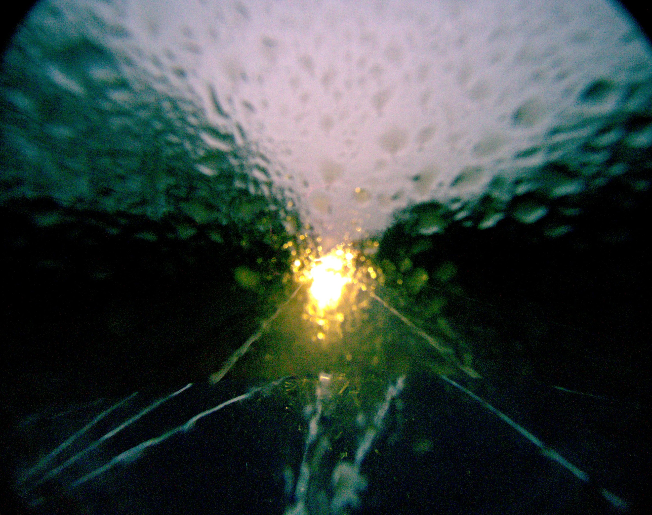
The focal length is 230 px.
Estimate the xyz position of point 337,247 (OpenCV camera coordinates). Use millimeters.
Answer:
(3339, -3969, 71553)

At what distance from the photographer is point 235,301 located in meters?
10.3

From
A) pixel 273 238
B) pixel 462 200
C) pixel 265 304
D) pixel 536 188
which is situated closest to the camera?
pixel 265 304

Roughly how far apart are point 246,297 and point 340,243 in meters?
60.9

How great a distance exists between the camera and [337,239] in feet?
234

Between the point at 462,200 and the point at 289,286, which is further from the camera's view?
the point at 462,200

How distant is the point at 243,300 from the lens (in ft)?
34.5

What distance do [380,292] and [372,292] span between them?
379 mm

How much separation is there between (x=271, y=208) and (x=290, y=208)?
12387 mm

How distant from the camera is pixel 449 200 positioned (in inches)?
1154

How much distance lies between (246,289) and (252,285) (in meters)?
3.39

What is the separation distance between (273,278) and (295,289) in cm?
1056

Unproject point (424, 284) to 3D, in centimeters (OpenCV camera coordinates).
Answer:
(597, 151, 1406)

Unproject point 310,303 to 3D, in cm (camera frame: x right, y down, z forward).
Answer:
(-64, 163, 863)

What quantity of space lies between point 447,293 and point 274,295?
8124 millimetres

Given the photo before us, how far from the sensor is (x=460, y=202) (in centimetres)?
2637

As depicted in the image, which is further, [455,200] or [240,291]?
[455,200]

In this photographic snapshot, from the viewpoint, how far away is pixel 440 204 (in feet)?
97.4

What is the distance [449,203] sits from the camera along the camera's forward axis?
95.8 ft

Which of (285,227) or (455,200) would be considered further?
(285,227)

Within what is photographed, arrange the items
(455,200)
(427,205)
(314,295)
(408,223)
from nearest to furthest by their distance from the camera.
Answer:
(314,295), (455,200), (427,205), (408,223)

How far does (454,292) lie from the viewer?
10798 millimetres

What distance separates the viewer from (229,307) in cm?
896
